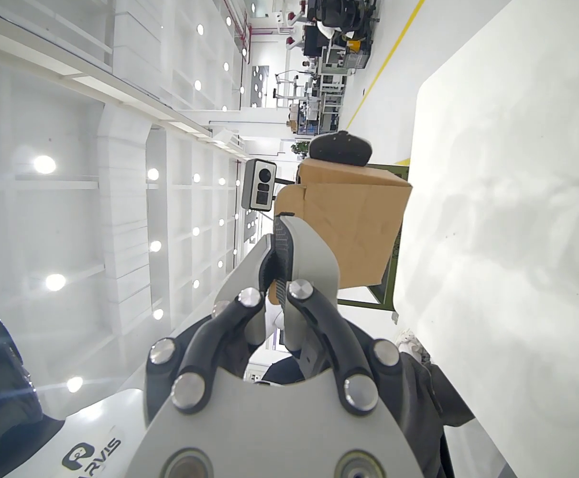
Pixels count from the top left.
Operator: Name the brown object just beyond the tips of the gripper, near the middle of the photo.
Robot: A cardboard box.
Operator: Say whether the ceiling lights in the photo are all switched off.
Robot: No, they are lit.
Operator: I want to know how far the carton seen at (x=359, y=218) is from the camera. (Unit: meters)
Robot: roughly 0.15 metres
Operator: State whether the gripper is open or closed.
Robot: Closed.
